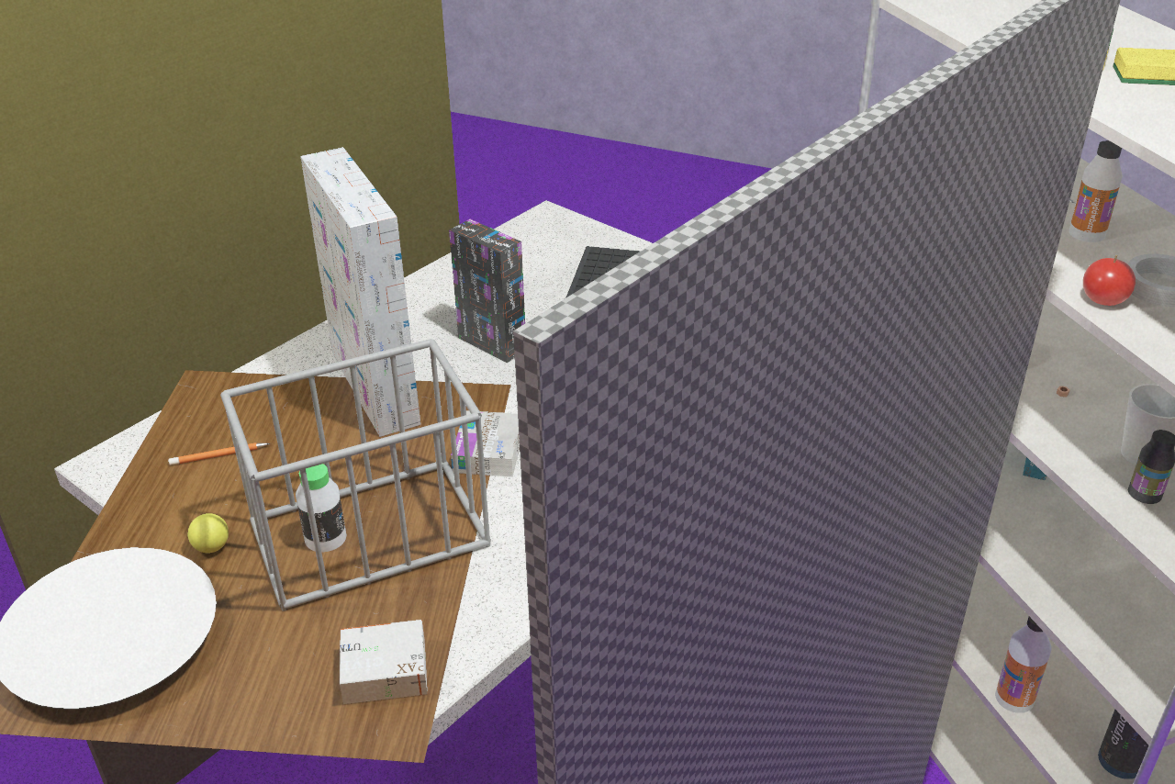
Relative to the camera, the pen at (211,453) sits at a depth of 1.5 m.
Relative to the camera, the ball at (207,532) sits at a depth of 1.3 m.
Relative to the camera, the box at (487,287) sits at a depth of 1.6 m.
Relative to the camera, the bottle at (322,509) sits at a depth of 1.3 m.
Relative to the camera, the spot at (460,397) sits at a depth of 1.3 m.
Relative to the camera, the spot at (57,560) sits at a depth of 1.8 m.
The distance from the camera to the spot at (61,357) minus the distance to the spot at (611,469) comes out to 0.8 m.
